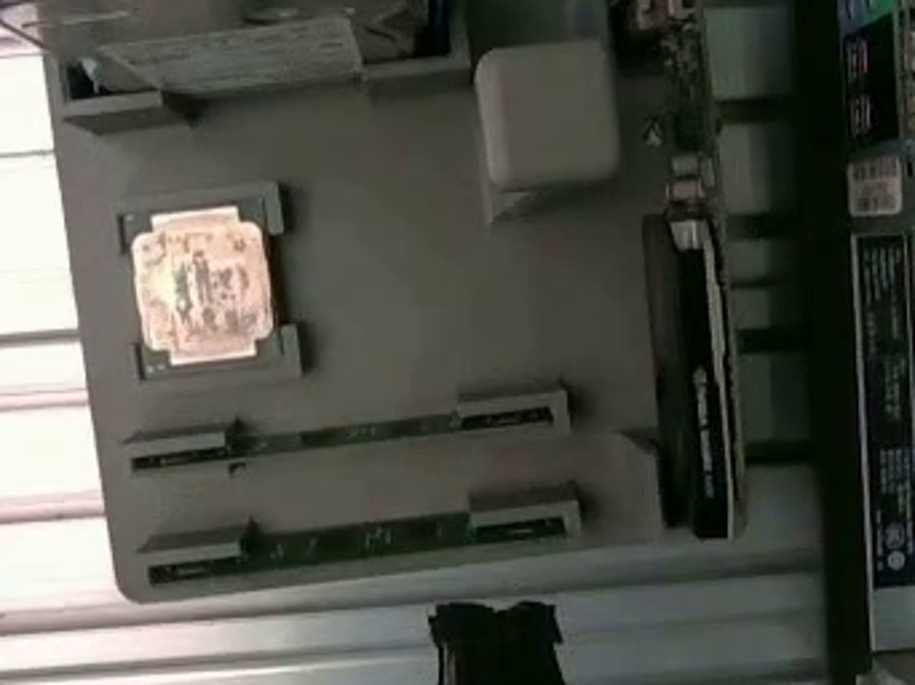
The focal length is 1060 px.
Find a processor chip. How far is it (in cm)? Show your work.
Location: (201, 274)
Opposite edges: (195, 212), (211, 359)
Span in pixels = √((211 - 195)² + (359 - 212)²) = 148 px
Real span ≈ 4.8 cm
Distance from the camera = focal length · real span / span in pixels = 1060 · 4.8 / 148 = 34.4 cm
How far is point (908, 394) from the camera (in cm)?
35.0
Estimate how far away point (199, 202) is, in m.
0.343
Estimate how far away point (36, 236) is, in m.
0.360
